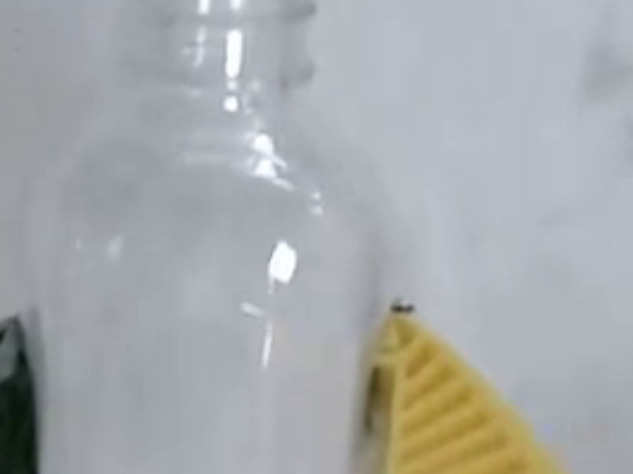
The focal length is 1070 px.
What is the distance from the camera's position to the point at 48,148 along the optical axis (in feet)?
0.612

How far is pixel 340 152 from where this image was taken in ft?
0.646

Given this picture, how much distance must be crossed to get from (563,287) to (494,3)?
0.054 meters

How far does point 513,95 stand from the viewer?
0.206m

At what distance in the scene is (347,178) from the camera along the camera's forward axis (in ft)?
0.645

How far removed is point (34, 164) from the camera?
0.186m

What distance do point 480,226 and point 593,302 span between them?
24mm

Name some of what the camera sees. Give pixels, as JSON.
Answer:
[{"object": "clear bottle", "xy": [202, 155]}]

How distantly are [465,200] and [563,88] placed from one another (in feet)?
0.094

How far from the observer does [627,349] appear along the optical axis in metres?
0.205

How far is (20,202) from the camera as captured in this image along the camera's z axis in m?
0.185

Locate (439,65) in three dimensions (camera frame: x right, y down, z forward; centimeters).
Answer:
(2.3, -3.2, 20.3)

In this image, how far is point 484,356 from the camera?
0.655 ft

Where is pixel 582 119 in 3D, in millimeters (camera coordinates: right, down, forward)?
(49, -22, 208)

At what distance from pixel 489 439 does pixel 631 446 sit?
9.9 cm
